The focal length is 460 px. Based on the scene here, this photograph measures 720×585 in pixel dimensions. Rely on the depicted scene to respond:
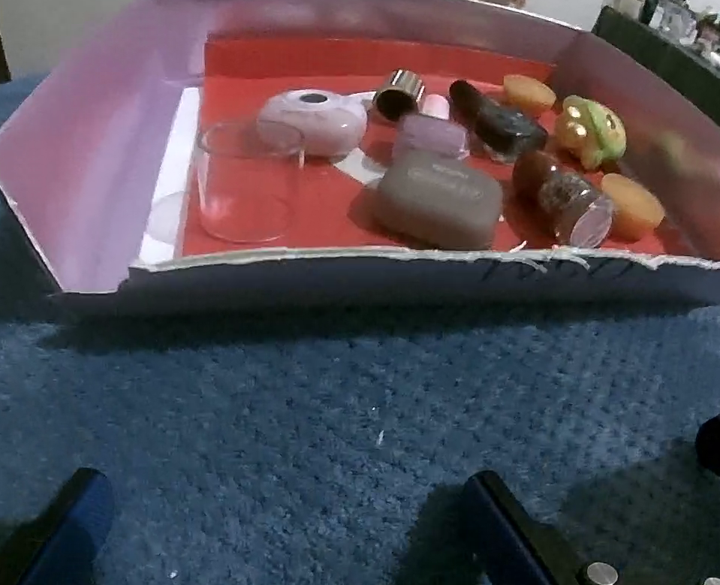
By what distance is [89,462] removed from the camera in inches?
4.06

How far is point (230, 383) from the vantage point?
0.419 ft

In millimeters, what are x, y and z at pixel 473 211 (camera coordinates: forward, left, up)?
(169, -43, 31)

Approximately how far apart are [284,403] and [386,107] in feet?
0.600

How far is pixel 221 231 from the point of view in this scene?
16.2 centimetres

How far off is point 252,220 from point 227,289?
0.047m

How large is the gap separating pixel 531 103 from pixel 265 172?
214 millimetres

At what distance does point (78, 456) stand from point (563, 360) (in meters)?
0.157

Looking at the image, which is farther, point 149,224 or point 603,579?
point 149,224

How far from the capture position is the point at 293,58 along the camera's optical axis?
27.3 cm

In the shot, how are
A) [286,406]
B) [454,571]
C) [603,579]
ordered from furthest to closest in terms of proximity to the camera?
[286,406] > [454,571] > [603,579]

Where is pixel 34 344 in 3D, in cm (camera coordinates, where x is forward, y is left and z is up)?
(12.6, 10.7, -1.5)

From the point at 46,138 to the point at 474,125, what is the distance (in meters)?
0.220

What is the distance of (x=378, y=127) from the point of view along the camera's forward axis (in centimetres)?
24.8

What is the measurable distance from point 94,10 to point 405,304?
134.8 centimetres

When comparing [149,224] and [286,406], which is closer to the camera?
[286,406]

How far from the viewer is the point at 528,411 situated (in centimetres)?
13.5

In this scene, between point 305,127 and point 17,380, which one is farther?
point 305,127

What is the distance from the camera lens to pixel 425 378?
138mm

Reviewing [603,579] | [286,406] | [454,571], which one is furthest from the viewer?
[286,406]

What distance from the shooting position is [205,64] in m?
0.263

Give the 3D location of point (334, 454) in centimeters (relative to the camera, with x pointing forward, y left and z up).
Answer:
(11.7, 0.6, -4.3)

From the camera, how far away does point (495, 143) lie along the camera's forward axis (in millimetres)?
239
